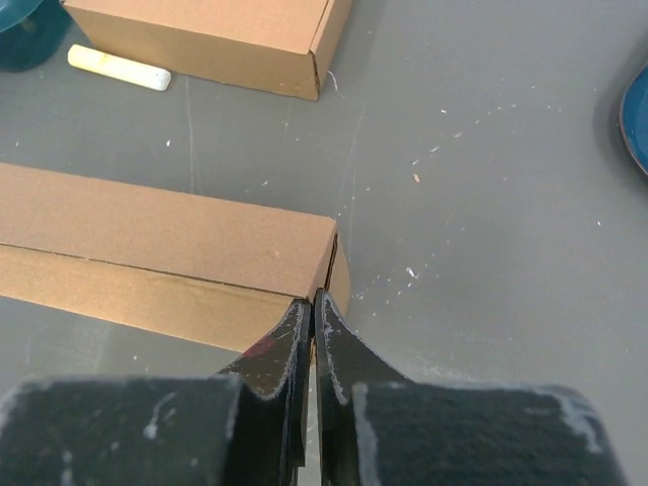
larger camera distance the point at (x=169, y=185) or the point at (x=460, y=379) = point at (x=169, y=185)
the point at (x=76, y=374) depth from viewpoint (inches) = 13.9
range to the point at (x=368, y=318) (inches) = 13.5
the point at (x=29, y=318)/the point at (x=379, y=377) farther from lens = point at (x=29, y=318)
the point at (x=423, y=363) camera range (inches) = 13.0
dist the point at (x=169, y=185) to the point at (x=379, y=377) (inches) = 14.4
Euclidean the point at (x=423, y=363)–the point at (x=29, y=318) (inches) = 14.3
